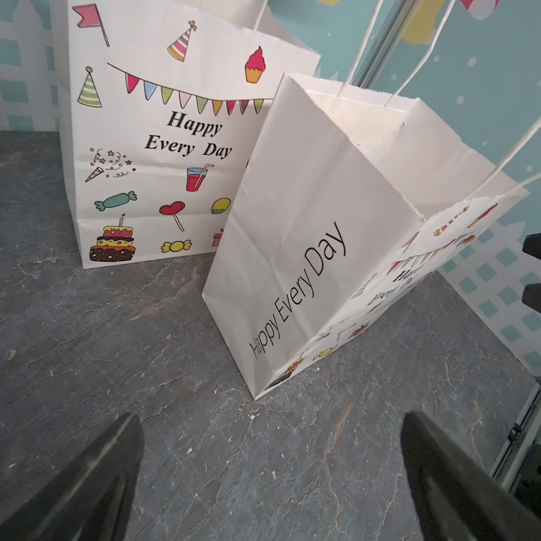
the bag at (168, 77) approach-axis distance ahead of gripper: 0.22 m.
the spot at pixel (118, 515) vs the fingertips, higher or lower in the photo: Lower.
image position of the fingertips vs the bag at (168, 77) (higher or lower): Lower.
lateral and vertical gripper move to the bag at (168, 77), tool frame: Left: 0.08 m, up: 0.10 m.
